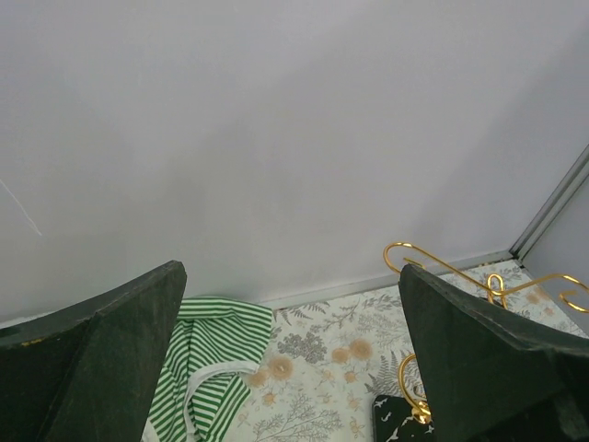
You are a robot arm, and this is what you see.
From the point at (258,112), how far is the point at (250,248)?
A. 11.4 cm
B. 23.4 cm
B.

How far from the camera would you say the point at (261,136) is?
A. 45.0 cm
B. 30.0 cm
A.

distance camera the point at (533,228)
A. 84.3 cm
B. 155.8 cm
A.

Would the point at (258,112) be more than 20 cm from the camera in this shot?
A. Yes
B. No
A.

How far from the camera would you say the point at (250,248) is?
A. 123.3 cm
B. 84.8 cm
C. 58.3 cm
C.

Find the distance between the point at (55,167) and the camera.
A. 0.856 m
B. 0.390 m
B.

